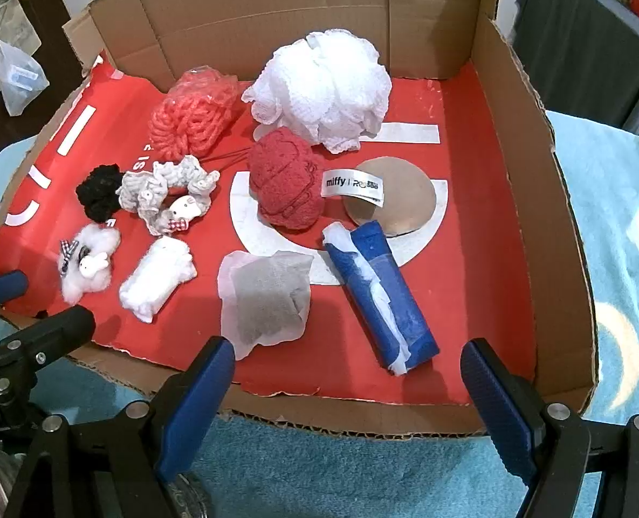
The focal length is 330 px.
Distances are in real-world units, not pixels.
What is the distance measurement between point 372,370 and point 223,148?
0.607ft

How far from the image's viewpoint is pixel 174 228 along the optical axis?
0.612 ft

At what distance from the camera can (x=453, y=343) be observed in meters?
0.15

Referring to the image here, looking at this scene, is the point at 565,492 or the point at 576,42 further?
the point at 576,42

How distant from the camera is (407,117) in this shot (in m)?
0.23

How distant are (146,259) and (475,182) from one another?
197mm

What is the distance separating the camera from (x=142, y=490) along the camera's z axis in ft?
0.15

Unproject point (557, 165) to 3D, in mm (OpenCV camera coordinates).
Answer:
(91, -36, 101)

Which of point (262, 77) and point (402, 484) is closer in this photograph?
point (402, 484)

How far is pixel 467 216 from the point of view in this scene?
17.6 centimetres

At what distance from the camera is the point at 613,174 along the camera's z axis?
182 millimetres

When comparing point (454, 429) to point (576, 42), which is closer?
point (454, 429)

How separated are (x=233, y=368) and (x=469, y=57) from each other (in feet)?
0.90

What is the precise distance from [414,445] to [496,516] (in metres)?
0.06

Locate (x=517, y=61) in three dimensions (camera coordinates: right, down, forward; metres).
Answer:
(0.104, -0.107, 0.132)

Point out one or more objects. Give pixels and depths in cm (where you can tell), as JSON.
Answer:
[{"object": "white mesh pouf", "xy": [322, 90]}, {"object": "red knitted ball", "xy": [284, 189], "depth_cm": 16.8}, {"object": "round cardboard disc", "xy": [397, 195], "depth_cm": 18.1}, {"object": "bunny", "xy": [87, 262], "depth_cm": 18.0}, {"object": "teal cloth", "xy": [634, 254]}, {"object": "coral yarn ball", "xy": [192, 117], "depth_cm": 19.5}]

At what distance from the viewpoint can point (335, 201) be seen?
0.640 feet

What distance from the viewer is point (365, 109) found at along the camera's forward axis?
0.19 m
